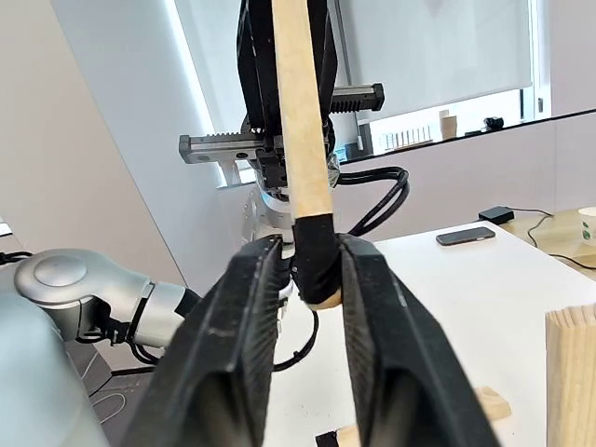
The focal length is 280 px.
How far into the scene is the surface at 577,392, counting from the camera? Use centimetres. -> Approx. 16.8 centimetres.
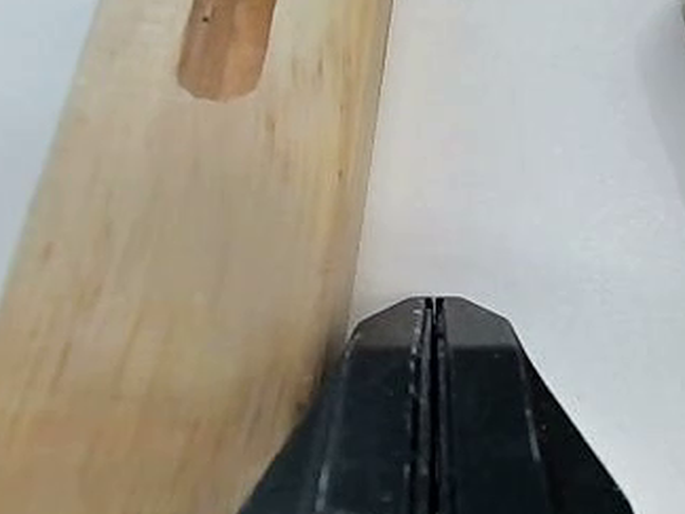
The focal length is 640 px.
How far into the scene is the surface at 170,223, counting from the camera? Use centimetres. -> Approx. 8.5 centimetres.
